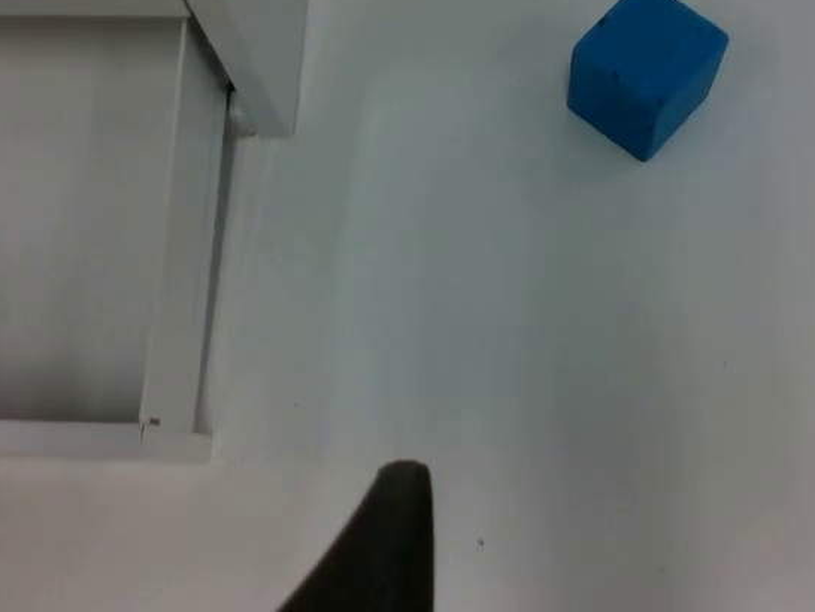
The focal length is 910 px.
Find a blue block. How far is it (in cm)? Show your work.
Location: (648, 66)
Edge pixels: (597, 130), (688, 6)
Span in the image = √((688 - 597)² + (130 - 6)²) = 154 px
Physical span ≈ 6.9 cm
Distance = focal length × physical span / span in the image = 910 × 6.9 / 154 = 40.8 cm
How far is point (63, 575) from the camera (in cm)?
38.3
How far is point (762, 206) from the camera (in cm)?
42.9
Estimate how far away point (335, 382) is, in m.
0.407
